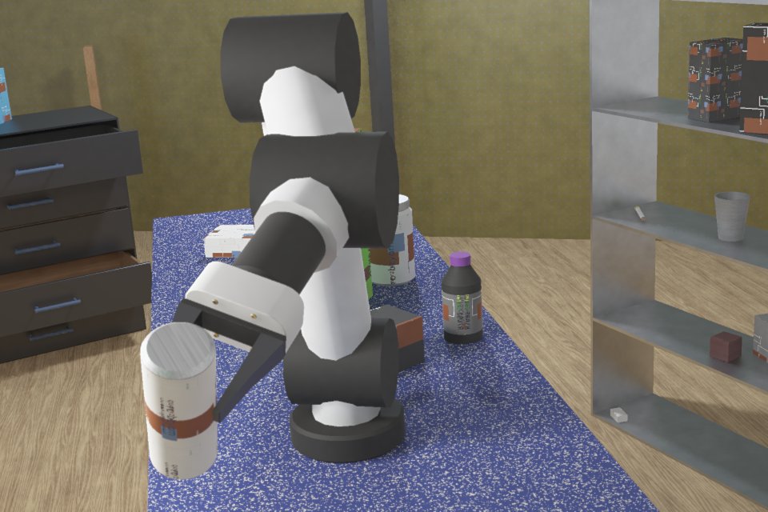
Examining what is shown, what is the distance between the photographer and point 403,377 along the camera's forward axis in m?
1.489

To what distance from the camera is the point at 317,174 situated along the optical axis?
37.73 inches

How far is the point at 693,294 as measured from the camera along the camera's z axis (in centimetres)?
350.4

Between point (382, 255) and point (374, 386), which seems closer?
point (374, 386)

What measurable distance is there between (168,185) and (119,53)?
1.871ft

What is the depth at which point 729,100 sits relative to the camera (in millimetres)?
2253

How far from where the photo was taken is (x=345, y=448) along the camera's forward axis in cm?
125.4

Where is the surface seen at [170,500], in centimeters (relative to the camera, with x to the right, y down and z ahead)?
(-23.7, 27.1, 120.7)

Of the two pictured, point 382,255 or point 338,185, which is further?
point 382,255

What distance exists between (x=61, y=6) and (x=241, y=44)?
144.06 inches

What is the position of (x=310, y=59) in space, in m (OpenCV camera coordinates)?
(-0.070, -0.187, 1.037)

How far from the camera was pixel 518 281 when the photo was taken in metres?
3.734

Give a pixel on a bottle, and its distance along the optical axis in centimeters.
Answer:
[462, 302], 156.9 centimeters

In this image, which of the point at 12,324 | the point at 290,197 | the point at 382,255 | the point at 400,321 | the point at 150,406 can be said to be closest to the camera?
the point at 150,406

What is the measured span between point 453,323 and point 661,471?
3.518 feet

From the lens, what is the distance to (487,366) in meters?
1.508

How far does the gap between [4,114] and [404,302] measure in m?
2.029

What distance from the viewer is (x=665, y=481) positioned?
7.864 feet
